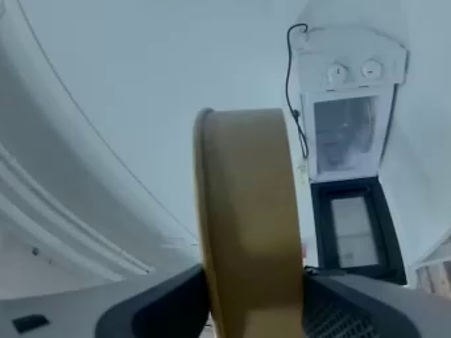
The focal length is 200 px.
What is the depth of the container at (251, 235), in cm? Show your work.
Real size ≈ 5.1 cm
Edge pixels: (199, 238), (298, 229)
Size in pixels = sqrt((298 - 199)^2 + (238 - 229)^2) = 99 px
Distance from the camera = focal length * real size / size in pixels = 200 * 5.1 / 99 = 10.3 cm
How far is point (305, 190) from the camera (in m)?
1.37
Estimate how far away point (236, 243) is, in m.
0.10
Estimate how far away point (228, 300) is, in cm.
9.4
